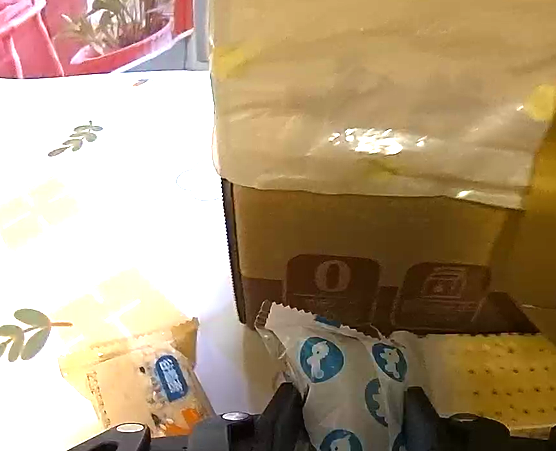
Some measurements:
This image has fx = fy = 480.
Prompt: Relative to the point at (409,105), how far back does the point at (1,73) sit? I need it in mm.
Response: roughly 693mm

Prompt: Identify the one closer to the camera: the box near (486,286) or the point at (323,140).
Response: the point at (323,140)

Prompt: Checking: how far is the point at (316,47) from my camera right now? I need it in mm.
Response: roughly 119mm

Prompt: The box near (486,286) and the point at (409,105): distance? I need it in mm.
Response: roughly 87mm

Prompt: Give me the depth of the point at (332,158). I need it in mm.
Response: roughly 141mm

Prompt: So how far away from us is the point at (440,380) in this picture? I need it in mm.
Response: roughly 174mm

